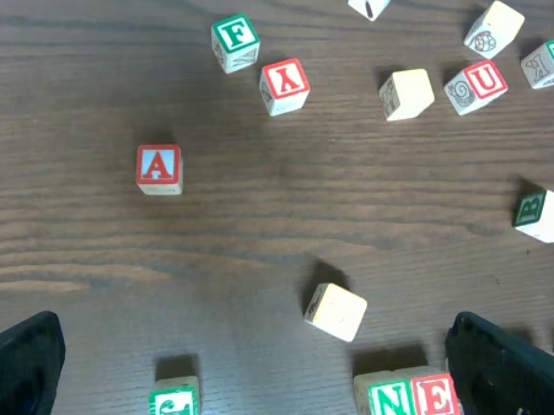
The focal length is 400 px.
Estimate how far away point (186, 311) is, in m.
0.292
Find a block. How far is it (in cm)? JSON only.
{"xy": [496, 27], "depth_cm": 34.1}
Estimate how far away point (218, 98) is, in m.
0.335
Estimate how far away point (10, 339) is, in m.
0.077
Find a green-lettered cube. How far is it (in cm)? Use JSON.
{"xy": [548, 214], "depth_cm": 30.3}
